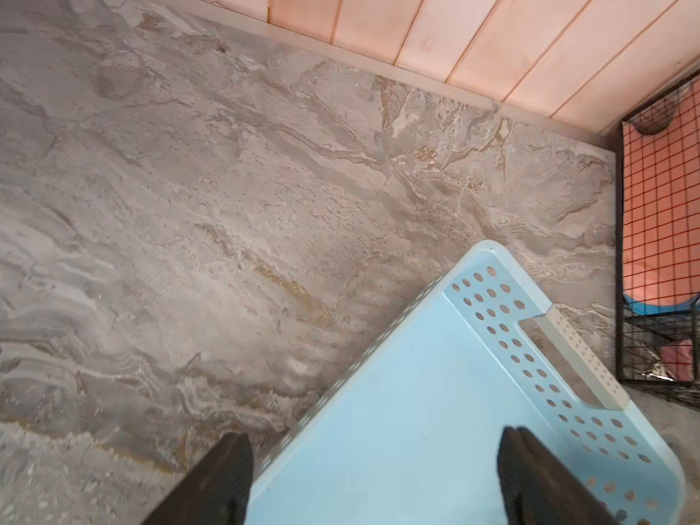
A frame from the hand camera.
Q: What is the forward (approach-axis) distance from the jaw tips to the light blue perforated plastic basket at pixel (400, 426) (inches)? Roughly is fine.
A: 5 in.
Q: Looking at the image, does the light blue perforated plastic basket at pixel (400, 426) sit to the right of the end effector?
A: Yes.
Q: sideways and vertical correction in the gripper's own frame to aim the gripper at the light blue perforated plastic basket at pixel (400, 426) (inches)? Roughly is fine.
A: 1 in right; 6 in down.
